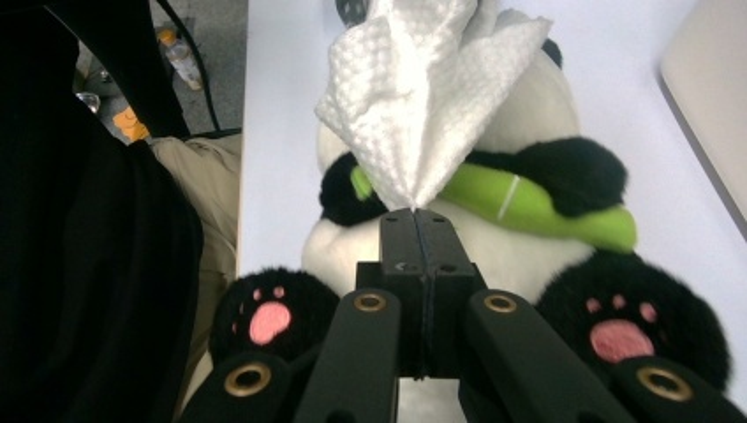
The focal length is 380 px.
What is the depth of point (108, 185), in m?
0.323
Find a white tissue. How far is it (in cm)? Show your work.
Pixel: (430, 97)
Edge pixels: (348, 30), (484, 125)
Apparent span = sqrt((484 - 348)^2 + (125 - 30)^2) = 166 px
Actual span ≈ 4.4 cm
Depth = focal length * actual span / apparent span = 380 * 4.4 / 166 = 10.1 cm
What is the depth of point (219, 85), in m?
1.268
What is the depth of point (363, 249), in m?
0.139
